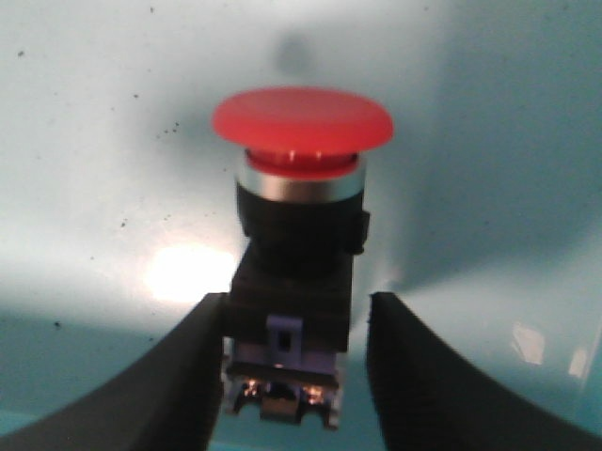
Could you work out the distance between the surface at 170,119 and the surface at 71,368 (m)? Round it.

That's roughly 0.10 metres.

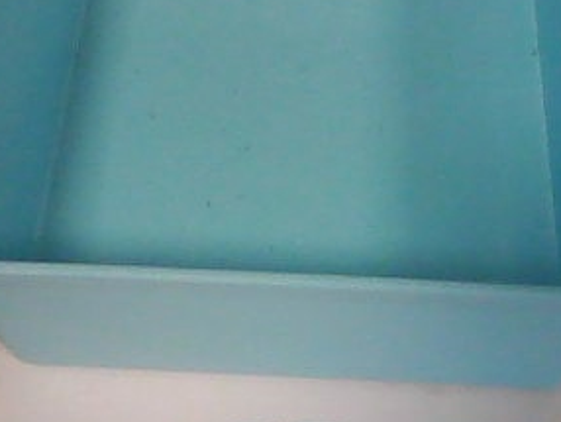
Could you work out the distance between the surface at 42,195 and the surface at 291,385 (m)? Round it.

That's roughly 0.13 metres.

